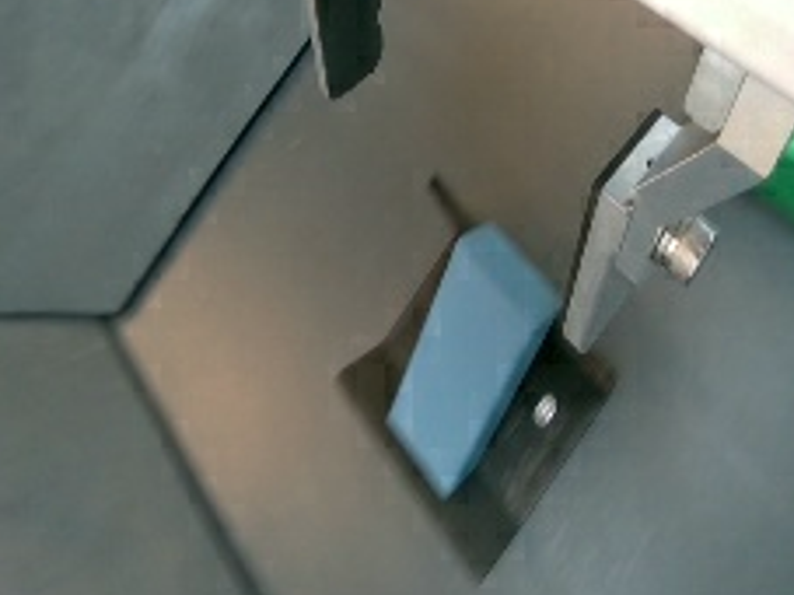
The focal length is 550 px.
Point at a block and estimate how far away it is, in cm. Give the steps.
Pixel: (491, 313)
Endpoints: (422, 338), (516, 385)
Span in pixels = sqrt((516 - 422)^2 + (385 - 338)^2) = 105 px
Physical span ≈ 5.2 cm
Distance from the camera = focal length * physical span / span in pixels = 550 * 5.2 / 105 = 27.2 cm
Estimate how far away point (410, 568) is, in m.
0.33
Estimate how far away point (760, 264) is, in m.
0.31
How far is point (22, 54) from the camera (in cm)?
36.5
